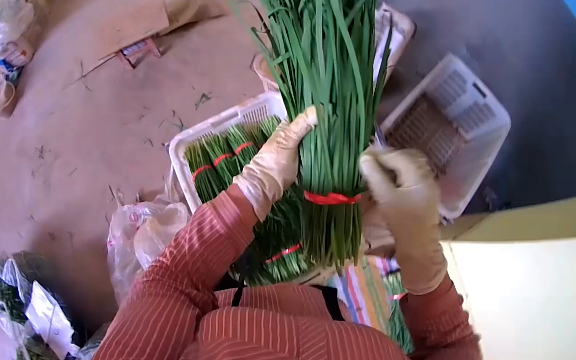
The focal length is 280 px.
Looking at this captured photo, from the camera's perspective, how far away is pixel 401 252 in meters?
0.286

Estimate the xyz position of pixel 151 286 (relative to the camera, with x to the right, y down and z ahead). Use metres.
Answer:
(-0.153, 0.118, 0.267)

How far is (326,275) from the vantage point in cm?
88.6

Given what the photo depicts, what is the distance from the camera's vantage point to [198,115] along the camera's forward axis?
1.351 m

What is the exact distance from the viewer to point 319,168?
1.155 feet

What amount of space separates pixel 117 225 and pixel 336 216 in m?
1.146

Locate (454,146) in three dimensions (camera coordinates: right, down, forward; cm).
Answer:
(91.9, -17.6, 134.1)

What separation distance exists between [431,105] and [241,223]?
1.407 m

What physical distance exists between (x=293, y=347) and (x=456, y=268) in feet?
3.435

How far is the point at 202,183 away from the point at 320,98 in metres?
0.793

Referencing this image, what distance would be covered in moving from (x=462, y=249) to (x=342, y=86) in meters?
0.997

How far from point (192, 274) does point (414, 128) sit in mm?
1370

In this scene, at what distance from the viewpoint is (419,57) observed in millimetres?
1542

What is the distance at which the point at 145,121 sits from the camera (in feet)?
4.442

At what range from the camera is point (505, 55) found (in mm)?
1397

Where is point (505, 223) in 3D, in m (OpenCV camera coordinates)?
(1.032, 0.228, 1.026)

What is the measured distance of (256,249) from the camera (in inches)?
35.12

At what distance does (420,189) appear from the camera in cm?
27.2
